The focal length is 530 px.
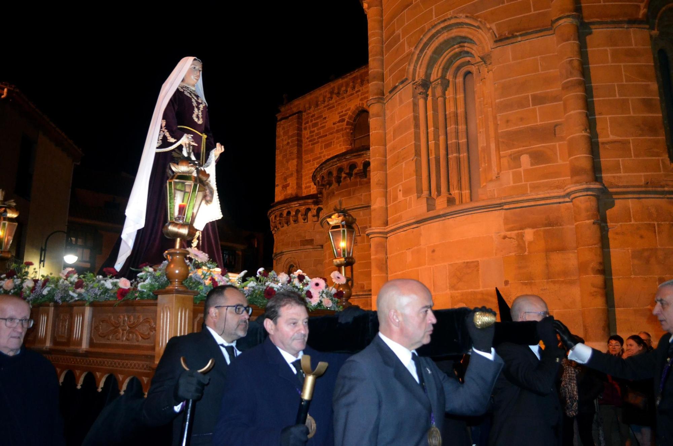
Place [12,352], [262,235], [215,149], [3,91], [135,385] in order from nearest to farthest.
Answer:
[12,352]
[135,385]
[215,149]
[3,91]
[262,235]

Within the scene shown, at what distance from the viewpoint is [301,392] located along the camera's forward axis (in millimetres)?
2709

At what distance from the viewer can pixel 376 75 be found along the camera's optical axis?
12750 mm

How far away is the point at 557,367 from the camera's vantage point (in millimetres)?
3834

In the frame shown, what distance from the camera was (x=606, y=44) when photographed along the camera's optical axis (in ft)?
31.1

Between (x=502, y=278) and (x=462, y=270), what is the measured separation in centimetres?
80

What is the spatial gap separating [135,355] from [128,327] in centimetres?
35

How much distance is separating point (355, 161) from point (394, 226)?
5985 millimetres

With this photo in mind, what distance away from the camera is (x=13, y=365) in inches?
152

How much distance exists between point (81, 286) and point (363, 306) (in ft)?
37.0

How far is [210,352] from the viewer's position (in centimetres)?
365

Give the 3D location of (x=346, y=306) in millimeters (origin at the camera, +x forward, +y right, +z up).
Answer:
(6652, 125, -1047)

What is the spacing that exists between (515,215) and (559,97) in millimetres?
2265

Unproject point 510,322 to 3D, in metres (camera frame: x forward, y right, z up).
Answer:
(3.60, 1.19, -0.68)

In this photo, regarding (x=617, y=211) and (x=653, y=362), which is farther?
(x=617, y=211)

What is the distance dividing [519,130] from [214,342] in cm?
767

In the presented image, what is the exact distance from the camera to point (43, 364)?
13.3 ft

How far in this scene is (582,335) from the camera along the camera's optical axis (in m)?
8.46

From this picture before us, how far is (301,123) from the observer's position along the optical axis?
25016 mm

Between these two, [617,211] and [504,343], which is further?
[617,211]

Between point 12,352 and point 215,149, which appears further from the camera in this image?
point 215,149

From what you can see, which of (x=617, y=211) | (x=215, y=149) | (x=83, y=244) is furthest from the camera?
(x=83, y=244)

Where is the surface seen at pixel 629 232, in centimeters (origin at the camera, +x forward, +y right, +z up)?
(880, 487, -16)
